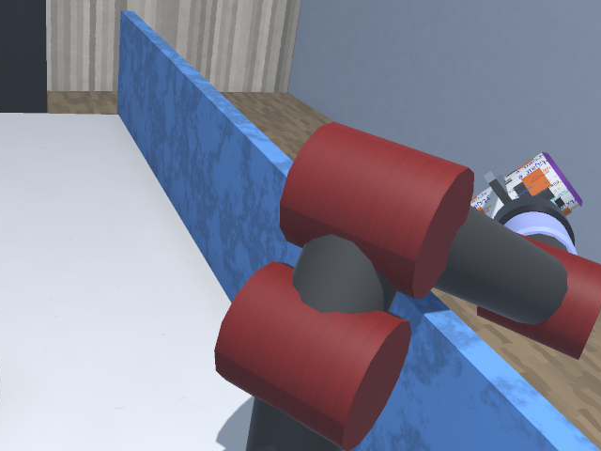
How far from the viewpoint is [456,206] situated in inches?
12.11

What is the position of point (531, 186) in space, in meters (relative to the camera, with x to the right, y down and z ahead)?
(0.251, -0.042, 0.697)

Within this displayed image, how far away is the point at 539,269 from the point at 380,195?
159 millimetres

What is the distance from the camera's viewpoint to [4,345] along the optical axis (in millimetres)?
537

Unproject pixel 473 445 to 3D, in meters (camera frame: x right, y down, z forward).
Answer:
(0.089, 0.113, 0.330)

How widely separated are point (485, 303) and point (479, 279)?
0.123ft

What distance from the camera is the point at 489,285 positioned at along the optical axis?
36.7 cm

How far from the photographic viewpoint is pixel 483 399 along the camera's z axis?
12.66 inches

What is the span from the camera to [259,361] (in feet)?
0.98

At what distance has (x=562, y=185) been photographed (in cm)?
68.4

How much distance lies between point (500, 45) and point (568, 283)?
2.50 m

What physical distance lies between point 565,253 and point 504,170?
7.917 ft

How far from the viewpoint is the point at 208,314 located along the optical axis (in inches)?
24.51

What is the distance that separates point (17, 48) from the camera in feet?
7.16

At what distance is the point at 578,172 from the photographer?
2442mm

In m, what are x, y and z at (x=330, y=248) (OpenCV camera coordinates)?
(0.014, 0.011, 0.302)
